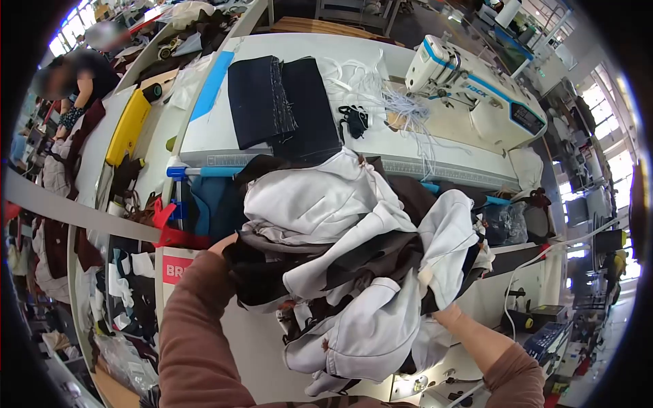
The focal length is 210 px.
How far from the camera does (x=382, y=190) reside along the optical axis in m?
0.285

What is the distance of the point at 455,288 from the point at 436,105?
544 millimetres

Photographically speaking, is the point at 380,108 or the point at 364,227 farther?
the point at 380,108

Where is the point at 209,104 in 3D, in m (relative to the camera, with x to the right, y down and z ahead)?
(-0.306, -0.282, 0.439)

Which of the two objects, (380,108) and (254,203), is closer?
(254,203)

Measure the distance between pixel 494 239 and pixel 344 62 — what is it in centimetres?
72.7

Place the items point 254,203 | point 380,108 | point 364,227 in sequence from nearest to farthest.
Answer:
point 364,227
point 254,203
point 380,108

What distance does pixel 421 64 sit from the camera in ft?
1.108

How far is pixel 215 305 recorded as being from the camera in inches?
9.25

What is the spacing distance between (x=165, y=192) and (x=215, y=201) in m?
0.158

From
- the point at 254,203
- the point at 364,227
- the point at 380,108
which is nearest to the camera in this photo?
the point at 364,227

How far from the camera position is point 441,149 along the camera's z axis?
47.4 centimetres

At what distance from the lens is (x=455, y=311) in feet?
0.878

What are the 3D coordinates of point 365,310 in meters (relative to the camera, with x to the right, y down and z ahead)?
(0.040, 0.099, 0.193)

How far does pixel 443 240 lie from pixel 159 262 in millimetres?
528

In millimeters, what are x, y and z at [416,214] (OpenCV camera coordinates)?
(151, 4, 326)

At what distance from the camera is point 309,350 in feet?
0.731

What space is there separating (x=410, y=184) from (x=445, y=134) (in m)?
0.247

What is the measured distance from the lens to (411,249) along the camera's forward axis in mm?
249

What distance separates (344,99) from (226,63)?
0.395 m

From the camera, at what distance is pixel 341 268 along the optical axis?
24.0cm

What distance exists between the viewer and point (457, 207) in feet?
0.766
